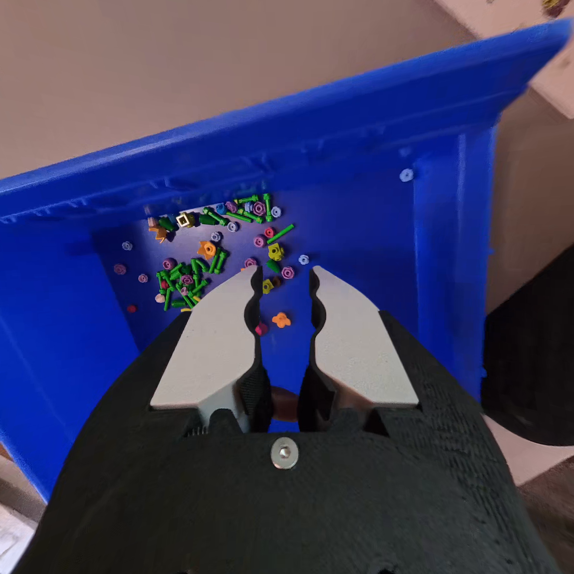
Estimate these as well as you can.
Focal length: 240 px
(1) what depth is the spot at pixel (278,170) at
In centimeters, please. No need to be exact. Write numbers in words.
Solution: thirteen centimetres
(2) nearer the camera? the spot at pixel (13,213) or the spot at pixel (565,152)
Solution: the spot at pixel (13,213)
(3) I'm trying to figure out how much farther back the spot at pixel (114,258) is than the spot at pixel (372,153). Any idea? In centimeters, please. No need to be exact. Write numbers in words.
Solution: nine centimetres
